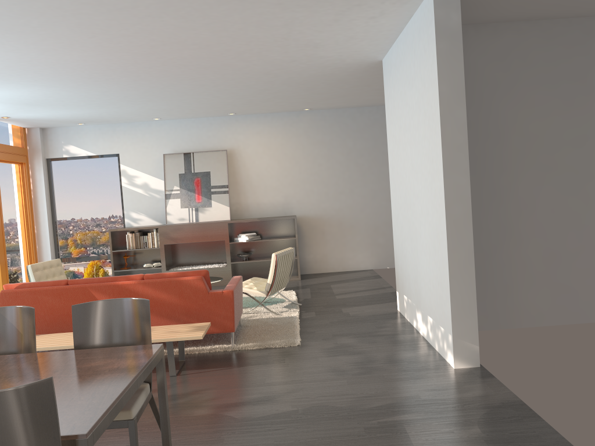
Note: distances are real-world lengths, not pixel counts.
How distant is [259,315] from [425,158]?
3.05m

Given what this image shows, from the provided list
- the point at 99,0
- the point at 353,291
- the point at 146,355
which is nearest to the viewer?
the point at 146,355

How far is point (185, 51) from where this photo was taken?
17.9 feet

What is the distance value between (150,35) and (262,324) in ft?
11.1

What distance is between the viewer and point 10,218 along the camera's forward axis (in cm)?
910

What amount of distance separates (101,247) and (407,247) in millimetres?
6613

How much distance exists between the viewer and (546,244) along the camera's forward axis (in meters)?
5.34

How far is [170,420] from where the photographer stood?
12.0 feet

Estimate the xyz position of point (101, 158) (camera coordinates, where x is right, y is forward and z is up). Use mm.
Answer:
(-3785, 9944, 1164)

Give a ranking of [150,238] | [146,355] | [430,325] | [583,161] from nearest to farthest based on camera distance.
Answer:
[146,355] → [430,325] → [583,161] → [150,238]

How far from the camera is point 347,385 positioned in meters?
4.12

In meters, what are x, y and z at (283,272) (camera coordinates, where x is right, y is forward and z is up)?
(-0.19, 6.86, -0.72)

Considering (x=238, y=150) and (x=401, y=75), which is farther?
(x=238, y=150)

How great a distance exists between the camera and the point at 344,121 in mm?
9908

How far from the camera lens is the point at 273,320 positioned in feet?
20.7

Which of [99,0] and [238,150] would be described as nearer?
[99,0]

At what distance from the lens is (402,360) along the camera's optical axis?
462cm

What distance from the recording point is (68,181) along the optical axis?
9.95 meters

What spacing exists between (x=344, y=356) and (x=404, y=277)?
157 cm

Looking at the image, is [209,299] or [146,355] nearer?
[146,355]

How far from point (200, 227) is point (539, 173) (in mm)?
5838

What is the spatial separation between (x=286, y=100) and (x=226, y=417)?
6.08 metres

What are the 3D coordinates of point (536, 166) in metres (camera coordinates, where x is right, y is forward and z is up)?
(2.46, 5.30, 0.53)
